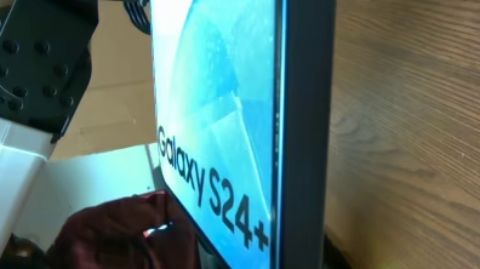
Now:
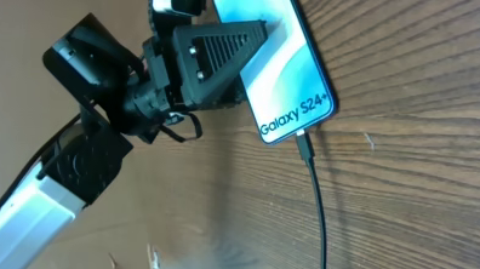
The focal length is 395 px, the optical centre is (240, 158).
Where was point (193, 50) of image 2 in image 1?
out of view
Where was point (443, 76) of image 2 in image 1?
out of view
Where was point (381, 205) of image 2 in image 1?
out of view
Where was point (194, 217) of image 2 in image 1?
hidden
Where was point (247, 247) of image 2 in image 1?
[417, 152]
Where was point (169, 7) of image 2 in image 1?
out of view
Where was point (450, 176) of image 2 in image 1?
out of view
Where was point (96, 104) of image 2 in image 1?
out of view
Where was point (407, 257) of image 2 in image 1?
out of view
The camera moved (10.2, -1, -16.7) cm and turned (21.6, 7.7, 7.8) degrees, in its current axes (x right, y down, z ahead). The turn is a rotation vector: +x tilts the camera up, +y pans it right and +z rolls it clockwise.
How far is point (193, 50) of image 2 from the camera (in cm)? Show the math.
Same point in image 1: out of view, so can't triangulate
Depth ≈ 32.2 cm
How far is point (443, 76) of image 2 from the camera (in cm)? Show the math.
Same point in image 1: out of view, so can't triangulate
Depth ≈ 21.4 cm
